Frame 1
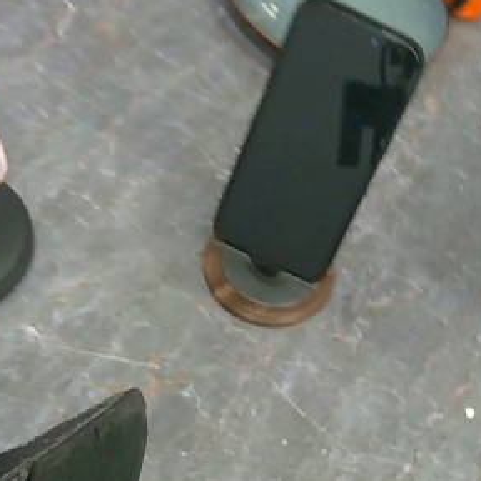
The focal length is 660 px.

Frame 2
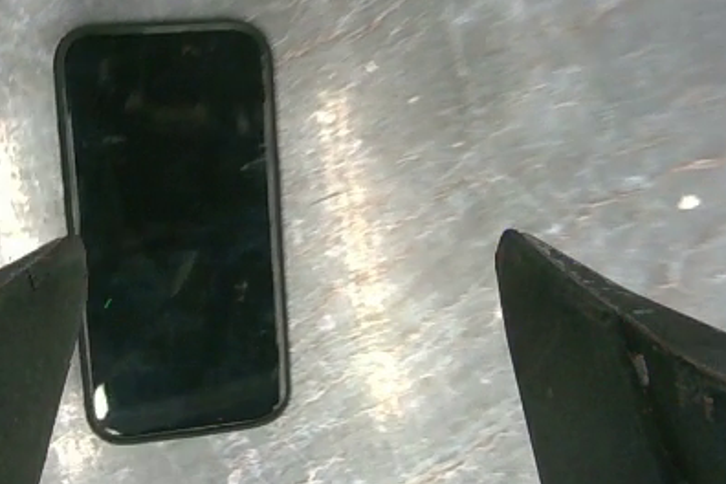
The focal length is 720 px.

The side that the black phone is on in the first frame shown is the right.
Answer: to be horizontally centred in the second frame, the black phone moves right.
